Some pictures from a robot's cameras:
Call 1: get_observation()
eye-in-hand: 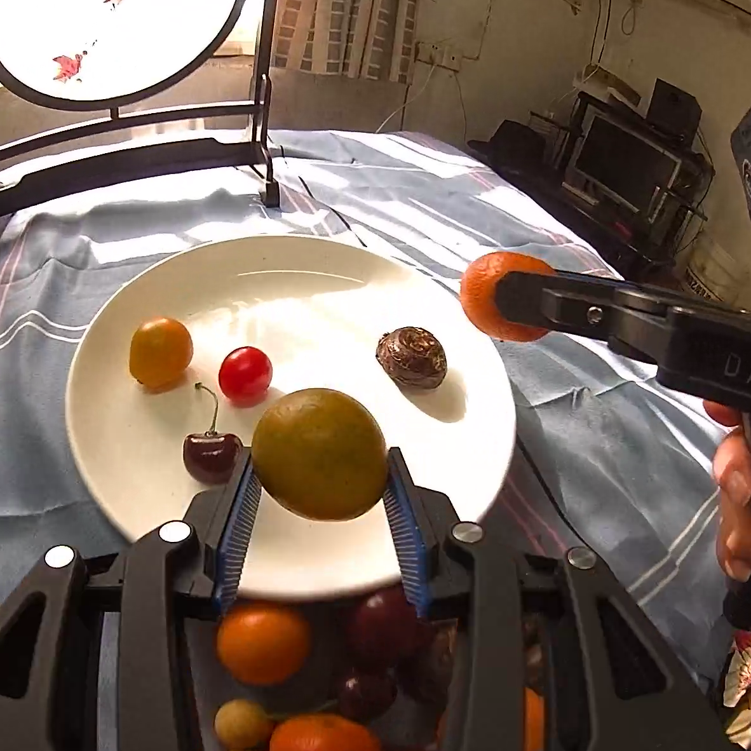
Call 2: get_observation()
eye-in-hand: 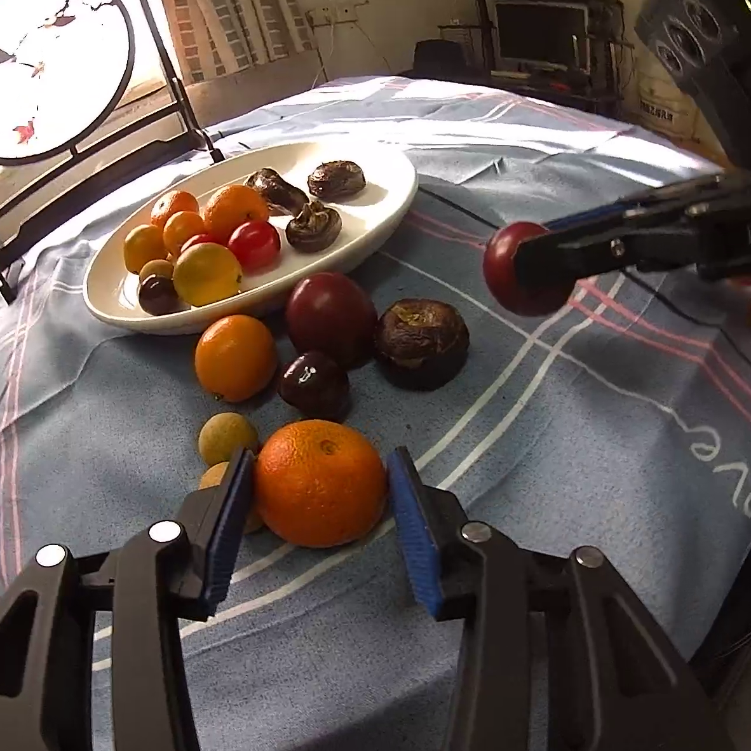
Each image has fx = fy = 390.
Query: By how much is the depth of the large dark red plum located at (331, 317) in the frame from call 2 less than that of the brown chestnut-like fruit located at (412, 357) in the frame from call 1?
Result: 7.0 cm.
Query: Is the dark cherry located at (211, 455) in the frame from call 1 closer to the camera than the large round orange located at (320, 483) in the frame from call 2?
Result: Nope.
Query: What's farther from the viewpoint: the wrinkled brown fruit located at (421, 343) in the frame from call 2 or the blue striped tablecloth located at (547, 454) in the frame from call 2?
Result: The wrinkled brown fruit.
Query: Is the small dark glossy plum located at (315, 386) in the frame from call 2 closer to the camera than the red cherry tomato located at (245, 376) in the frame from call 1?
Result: Yep.
